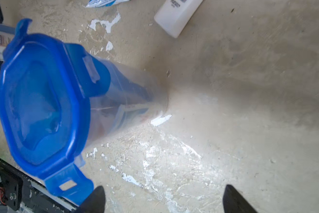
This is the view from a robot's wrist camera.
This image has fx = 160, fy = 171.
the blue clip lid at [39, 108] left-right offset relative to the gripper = 7.8 cm left
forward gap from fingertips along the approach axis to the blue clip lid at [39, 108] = 2.6 cm
